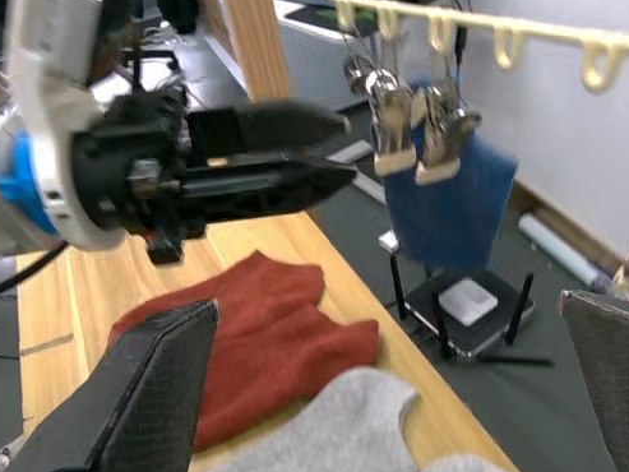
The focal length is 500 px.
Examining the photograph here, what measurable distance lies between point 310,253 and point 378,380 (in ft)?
0.513

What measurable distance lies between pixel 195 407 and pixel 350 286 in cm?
34.1

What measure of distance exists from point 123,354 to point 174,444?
17 mm

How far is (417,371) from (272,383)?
0.343 ft

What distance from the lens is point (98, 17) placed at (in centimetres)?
18.4

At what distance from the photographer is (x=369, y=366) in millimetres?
359

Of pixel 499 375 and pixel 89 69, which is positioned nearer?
pixel 89 69

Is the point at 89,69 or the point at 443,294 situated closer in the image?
the point at 89,69

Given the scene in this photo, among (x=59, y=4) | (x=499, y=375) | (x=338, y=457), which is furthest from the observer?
(x=499, y=375)

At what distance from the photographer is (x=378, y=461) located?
0.303 meters

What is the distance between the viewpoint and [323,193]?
215 millimetres

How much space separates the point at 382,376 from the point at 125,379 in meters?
0.297

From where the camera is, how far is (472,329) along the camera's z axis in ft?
3.479

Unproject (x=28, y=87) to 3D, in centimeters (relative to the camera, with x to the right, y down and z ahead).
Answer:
(-10.4, -5.4, 19.2)

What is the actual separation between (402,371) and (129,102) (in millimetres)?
249

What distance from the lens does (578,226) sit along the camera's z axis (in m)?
1.161

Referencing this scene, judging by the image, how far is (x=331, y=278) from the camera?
1.437 feet

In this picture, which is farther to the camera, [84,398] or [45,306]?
[45,306]

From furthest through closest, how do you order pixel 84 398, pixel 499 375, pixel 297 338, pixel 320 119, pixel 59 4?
1. pixel 499 375
2. pixel 297 338
3. pixel 320 119
4. pixel 59 4
5. pixel 84 398

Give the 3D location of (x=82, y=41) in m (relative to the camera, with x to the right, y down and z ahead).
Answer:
(-0.083, -0.070, 0.187)

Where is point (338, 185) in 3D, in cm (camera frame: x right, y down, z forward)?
(1.1, -2.1, 21.4)

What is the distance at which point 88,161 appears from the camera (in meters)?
0.206

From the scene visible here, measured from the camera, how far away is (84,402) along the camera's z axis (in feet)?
0.223
